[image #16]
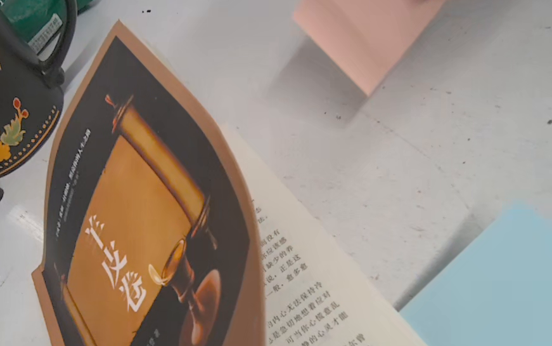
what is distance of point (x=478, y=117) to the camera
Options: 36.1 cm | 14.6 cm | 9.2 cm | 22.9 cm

22.9 cm

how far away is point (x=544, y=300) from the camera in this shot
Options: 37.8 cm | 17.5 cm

17.5 cm

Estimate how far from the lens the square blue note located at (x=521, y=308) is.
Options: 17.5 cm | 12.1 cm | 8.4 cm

17.5 cm

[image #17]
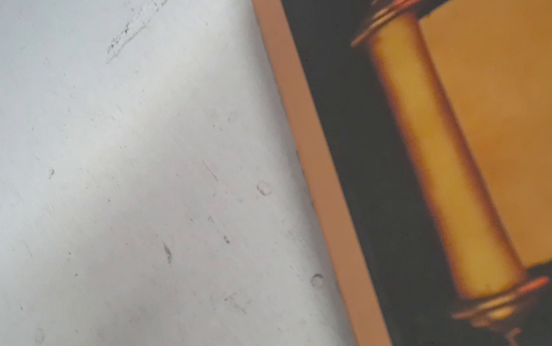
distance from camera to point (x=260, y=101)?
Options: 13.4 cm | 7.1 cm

13.4 cm

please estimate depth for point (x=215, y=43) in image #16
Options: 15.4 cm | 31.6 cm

31.6 cm

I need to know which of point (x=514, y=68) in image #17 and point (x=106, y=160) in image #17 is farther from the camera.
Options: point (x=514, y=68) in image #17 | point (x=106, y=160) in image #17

point (x=106, y=160) in image #17

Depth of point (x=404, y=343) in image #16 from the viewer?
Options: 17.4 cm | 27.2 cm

17.4 cm

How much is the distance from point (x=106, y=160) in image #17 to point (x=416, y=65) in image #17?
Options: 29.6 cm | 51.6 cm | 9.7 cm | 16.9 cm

9.7 cm

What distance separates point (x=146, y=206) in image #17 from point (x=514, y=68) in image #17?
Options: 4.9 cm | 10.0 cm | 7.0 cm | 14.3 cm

10.0 cm

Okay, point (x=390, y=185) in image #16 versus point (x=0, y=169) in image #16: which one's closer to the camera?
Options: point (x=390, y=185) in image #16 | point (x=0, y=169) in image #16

point (x=390, y=185) in image #16

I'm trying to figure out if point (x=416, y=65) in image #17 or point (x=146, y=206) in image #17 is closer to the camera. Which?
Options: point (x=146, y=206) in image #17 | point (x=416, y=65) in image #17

point (x=416, y=65) in image #17

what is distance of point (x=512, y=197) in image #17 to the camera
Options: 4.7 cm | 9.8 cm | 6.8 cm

9.8 cm

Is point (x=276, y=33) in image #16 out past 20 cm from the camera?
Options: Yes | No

Yes

